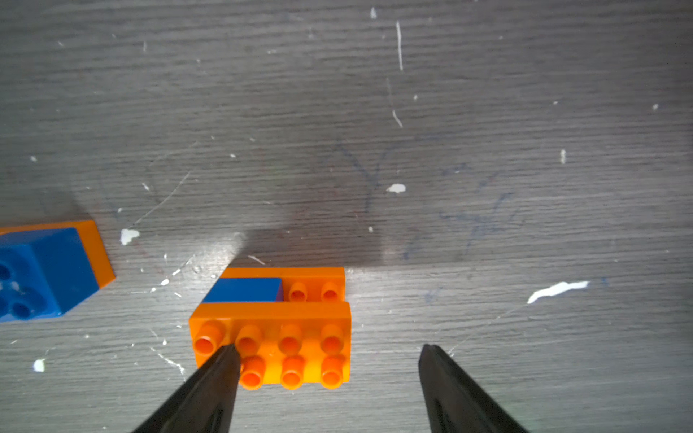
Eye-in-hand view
- Check the distance from my fingertips to the orange lego brick seen at (314, 284).
(A) 5.9 cm
(B) 0.7 cm
(C) 1.5 cm
(D) 3.0 cm
- (D) 3.0 cm
- How far does the orange-and-blue lego assembly seen at (280, 311) sit from the gripper fingertips?
(A) 1.3 cm
(B) 2.9 cm
- (B) 2.9 cm
